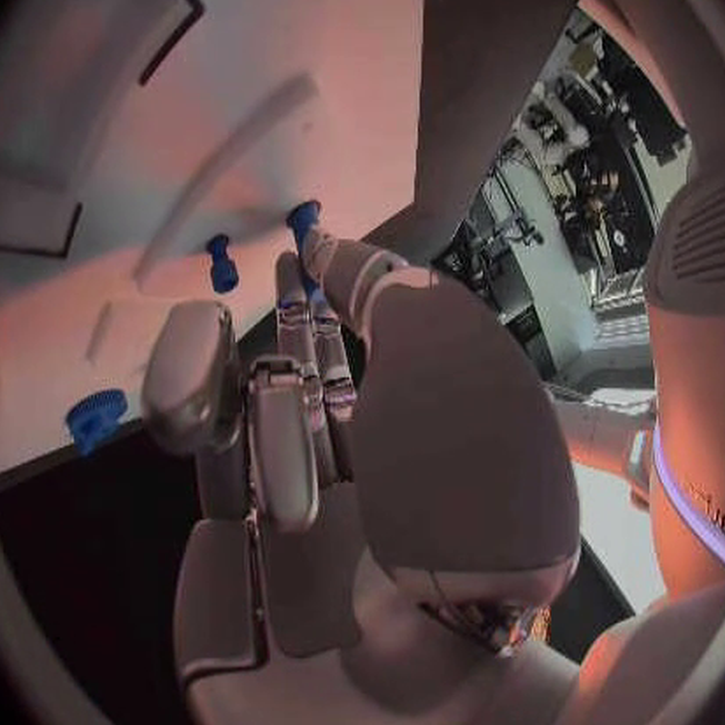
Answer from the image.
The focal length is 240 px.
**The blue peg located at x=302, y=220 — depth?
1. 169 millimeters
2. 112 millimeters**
2.

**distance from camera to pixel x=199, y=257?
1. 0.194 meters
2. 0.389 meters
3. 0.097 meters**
3.

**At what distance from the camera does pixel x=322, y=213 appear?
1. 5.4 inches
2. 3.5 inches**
1.

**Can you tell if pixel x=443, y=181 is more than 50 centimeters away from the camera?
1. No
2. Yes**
1.

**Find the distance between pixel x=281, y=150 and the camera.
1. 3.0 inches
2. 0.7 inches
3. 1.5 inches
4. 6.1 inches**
1.

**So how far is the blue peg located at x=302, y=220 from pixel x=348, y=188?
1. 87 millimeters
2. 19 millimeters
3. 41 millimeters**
3.

